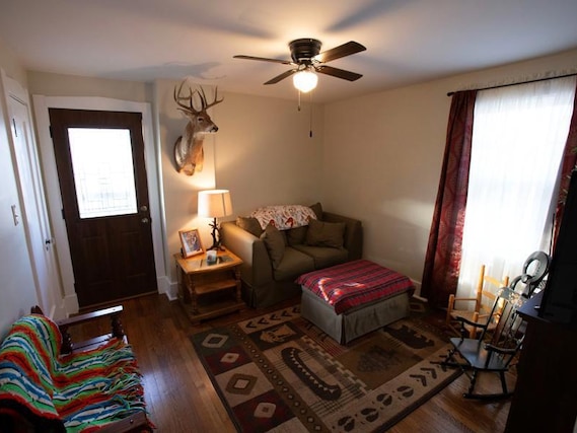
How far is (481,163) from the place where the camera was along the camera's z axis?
2.75m

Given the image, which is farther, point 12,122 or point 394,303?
point 394,303

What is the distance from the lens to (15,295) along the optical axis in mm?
1650

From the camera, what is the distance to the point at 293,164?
14.2 ft

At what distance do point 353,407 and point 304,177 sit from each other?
317cm

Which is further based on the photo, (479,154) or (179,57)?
(479,154)

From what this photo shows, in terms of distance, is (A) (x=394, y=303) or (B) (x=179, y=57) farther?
(A) (x=394, y=303)

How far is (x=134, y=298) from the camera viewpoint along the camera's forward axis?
342 centimetres

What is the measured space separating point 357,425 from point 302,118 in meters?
3.72

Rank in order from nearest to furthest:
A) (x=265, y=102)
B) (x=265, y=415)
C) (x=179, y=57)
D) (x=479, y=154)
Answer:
(x=265, y=415)
(x=179, y=57)
(x=479, y=154)
(x=265, y=102)

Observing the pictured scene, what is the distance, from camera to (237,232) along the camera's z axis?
3.36 m

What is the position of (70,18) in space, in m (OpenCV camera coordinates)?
(-1.23, -1.11, 1.60)

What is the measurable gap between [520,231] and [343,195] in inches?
86.4

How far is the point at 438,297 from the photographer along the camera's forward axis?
3.17m

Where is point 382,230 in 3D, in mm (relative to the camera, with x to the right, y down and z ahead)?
(1230, 186, 3781)

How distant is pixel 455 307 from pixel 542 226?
1173mm

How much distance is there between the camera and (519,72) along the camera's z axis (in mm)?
2433

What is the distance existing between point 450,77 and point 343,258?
2298 mm

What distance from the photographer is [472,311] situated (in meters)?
2.84

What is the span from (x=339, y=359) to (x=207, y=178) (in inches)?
93.6

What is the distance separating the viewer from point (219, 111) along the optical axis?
3.54 m

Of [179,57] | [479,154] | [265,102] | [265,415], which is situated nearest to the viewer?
[265,415]

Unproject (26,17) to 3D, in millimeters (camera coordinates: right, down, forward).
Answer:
(-1460, -1109, 1579)
